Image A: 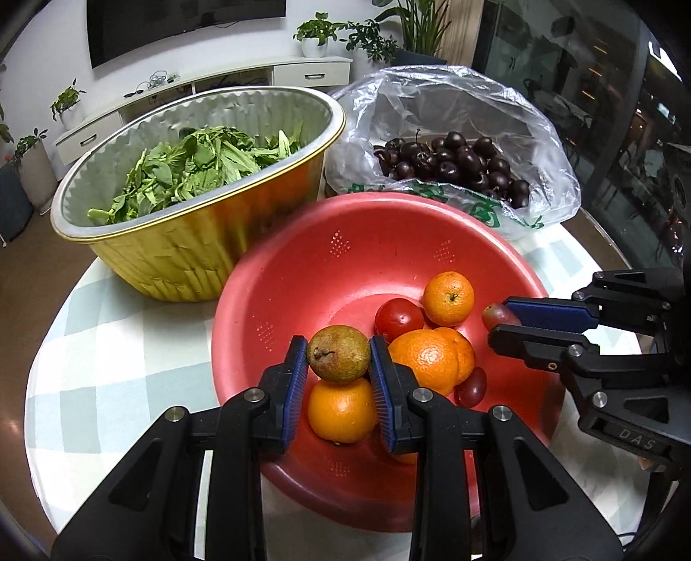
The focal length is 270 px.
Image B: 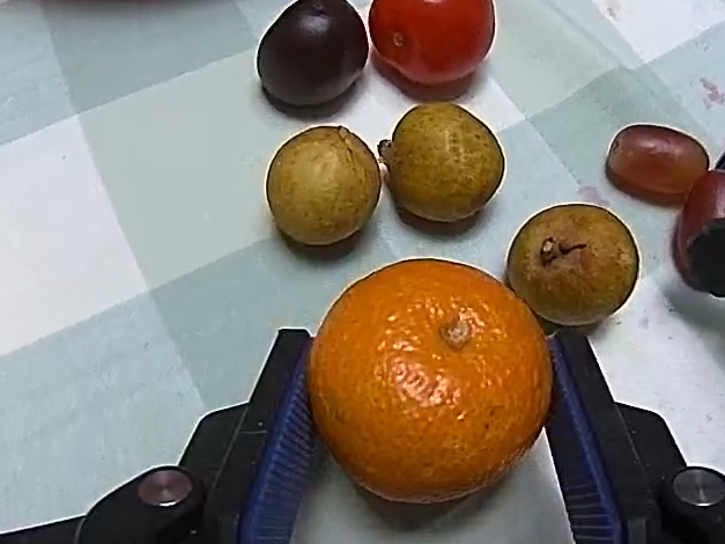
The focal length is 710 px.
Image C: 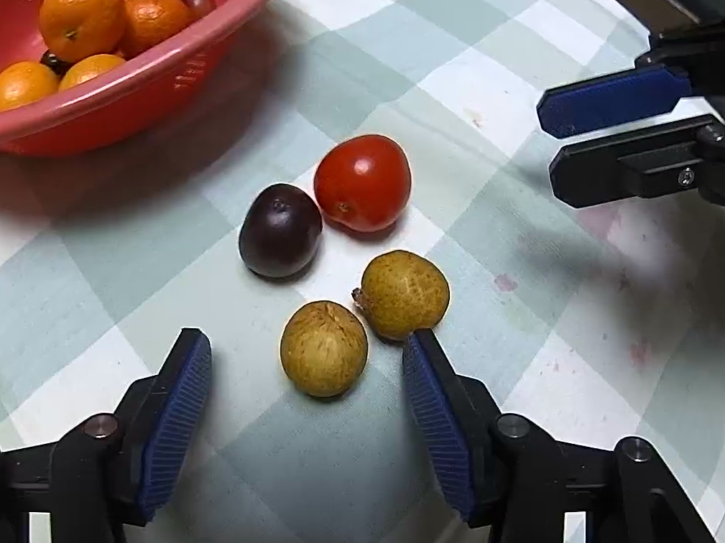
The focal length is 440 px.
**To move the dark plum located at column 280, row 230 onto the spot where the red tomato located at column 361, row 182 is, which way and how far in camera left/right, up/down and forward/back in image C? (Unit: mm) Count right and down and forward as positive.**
[25, -15, 5]

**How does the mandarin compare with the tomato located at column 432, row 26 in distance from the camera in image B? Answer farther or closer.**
closer

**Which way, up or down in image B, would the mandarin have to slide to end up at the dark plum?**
up

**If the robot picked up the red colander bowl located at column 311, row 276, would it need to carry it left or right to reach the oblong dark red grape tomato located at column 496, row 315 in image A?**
right

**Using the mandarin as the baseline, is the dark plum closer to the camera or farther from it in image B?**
farther

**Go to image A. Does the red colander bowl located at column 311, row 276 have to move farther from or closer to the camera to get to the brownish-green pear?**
closer

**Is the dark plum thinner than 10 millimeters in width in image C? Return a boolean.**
False

